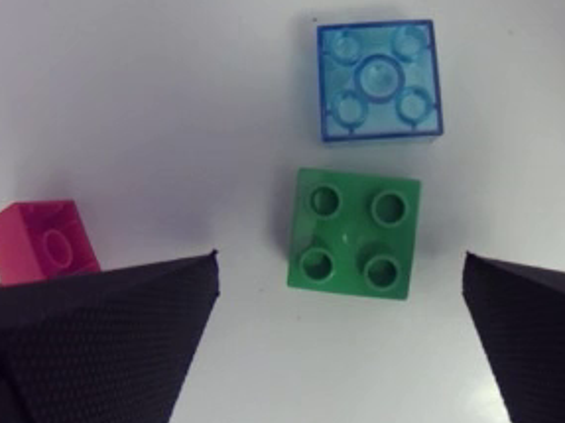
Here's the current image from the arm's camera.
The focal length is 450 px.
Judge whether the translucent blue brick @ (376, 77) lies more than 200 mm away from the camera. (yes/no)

No

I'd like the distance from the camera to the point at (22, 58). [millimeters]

That's 151 mm.

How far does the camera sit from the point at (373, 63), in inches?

The camera is 4.3 in from the point at (373, 63).

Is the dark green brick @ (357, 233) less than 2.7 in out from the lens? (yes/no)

No

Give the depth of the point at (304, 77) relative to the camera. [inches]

Roughly 5.1 in.

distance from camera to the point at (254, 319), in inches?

It's roughly 5.5 in from the lens.

